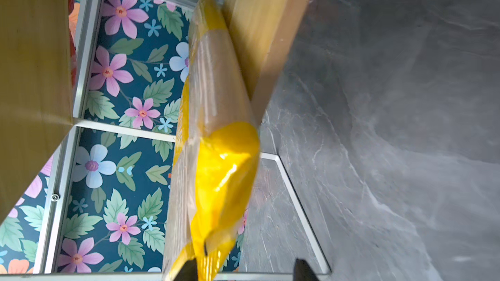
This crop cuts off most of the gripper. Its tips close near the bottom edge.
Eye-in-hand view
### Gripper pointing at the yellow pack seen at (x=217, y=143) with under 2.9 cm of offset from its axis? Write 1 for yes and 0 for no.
0

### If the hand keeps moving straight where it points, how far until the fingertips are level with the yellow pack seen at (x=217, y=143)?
about 2.0 cm

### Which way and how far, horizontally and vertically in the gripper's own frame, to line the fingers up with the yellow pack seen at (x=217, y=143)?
0.9 cm to the left; 4.5 cm up

